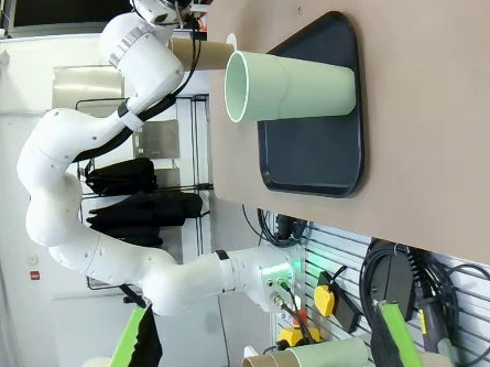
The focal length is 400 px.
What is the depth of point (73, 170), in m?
3.720
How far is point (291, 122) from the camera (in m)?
0.683
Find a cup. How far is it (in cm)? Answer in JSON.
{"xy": [267, 86], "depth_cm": 43.9}
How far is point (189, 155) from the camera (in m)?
4.327
